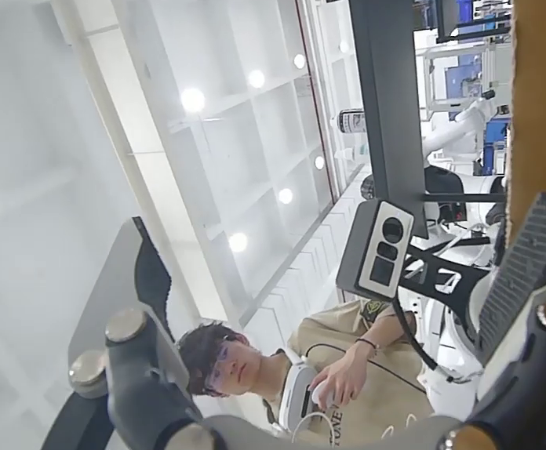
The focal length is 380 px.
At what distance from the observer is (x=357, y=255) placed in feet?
0.85

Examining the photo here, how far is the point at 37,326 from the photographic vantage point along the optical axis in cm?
477.1

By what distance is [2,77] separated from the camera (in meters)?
4.17

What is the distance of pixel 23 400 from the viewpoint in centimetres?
475.7

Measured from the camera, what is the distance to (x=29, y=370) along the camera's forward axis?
15.652 ft

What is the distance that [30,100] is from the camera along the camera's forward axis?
4.39 m

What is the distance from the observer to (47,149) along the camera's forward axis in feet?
15.03

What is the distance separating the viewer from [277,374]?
3.338 feet

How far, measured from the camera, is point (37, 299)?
4736 mm
